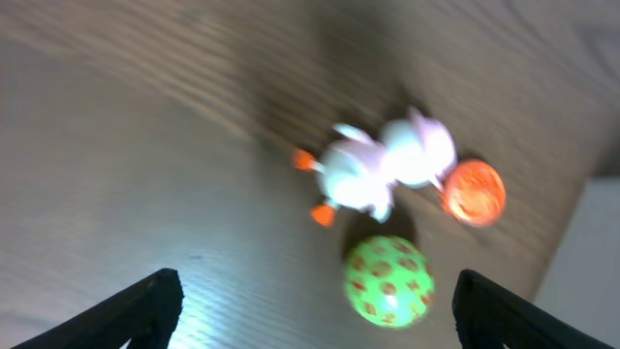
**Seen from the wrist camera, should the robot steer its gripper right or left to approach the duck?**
right

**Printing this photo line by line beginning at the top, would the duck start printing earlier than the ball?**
yes

